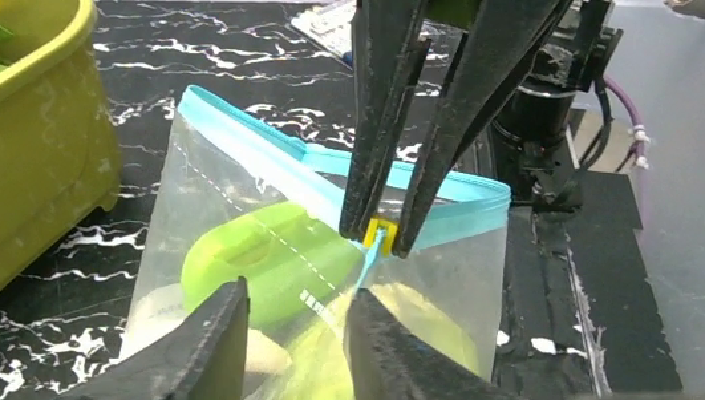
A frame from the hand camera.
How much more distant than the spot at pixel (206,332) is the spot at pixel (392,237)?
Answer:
0.050 m
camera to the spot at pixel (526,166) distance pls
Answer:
0.515 m
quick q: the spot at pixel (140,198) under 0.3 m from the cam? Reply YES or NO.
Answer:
NO
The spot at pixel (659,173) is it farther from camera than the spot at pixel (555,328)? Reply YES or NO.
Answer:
YES
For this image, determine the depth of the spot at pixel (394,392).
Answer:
0.084 m
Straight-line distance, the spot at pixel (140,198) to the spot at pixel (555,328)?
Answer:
0.352 m
